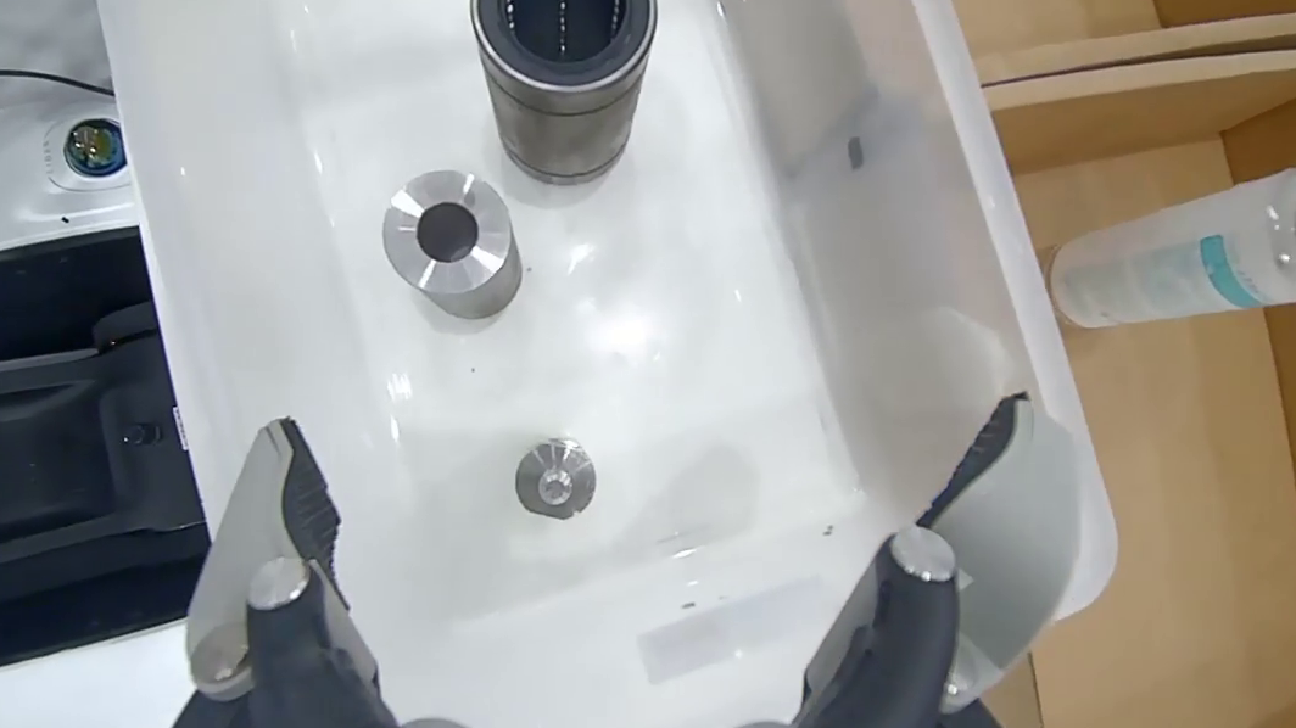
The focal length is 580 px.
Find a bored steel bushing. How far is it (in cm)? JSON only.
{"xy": [562, 1], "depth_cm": 17.6}
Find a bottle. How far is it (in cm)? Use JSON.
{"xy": [1216, 238], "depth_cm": 16.5}
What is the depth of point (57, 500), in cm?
47.5
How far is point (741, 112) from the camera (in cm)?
22.9
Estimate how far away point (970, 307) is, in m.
0.15
